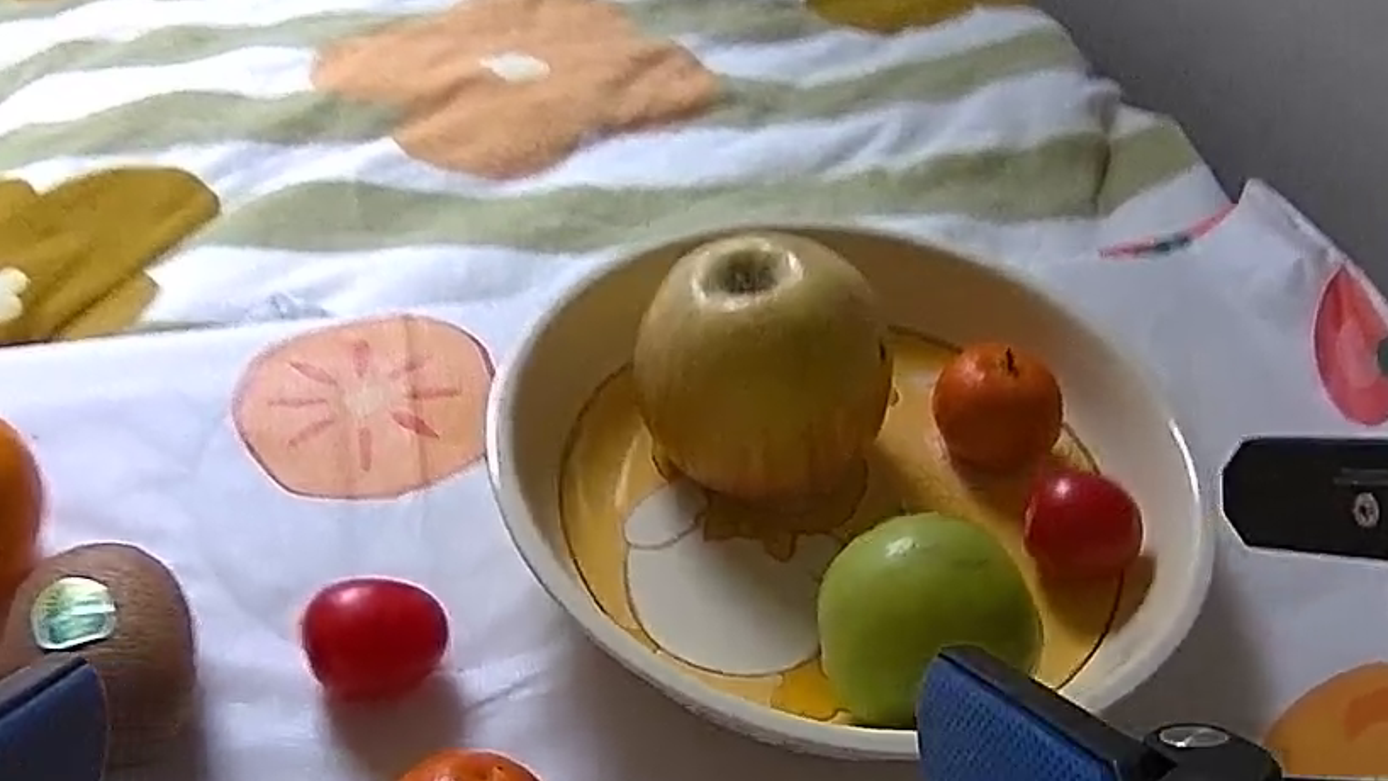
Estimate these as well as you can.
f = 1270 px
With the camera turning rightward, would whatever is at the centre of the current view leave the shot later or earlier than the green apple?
Earlier
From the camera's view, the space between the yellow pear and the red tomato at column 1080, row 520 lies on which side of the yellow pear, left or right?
Right
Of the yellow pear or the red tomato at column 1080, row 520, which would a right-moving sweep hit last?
The red tomato
